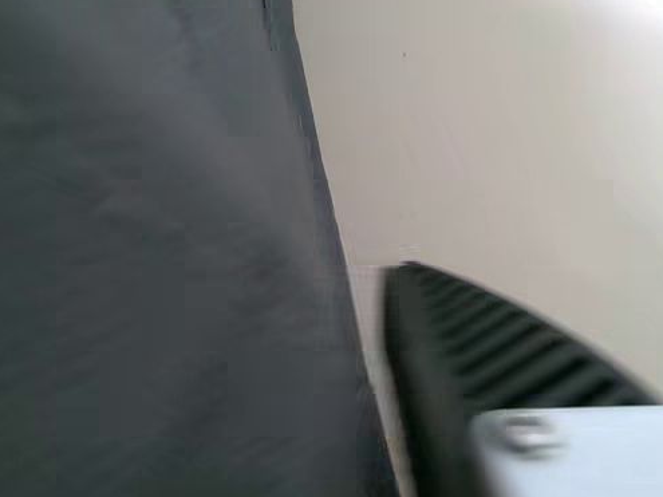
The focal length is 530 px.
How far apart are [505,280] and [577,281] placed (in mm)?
19

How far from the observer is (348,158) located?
17.4 centimetres

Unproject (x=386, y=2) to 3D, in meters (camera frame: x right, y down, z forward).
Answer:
(0.021, -0.093, 0.197)

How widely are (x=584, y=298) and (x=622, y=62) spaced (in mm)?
82

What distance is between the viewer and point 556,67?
0.571ft

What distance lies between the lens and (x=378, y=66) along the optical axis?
0.610ft

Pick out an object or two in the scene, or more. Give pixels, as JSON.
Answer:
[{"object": "gray fabric", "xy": [126, 259]}]

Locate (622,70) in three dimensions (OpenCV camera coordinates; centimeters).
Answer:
(9.3, -5.7, 17.0)

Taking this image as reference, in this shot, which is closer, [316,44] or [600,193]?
[600,193]

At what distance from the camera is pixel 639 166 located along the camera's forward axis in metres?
0.157

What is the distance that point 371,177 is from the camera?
0.557 feet

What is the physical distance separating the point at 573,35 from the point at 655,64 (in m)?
0.027

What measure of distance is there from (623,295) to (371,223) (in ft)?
0.238

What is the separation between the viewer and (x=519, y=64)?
0.177 m

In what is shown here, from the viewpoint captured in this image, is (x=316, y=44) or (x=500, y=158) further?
(x=316, y=44)

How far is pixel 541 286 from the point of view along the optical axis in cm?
14.8

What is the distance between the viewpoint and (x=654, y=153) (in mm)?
158
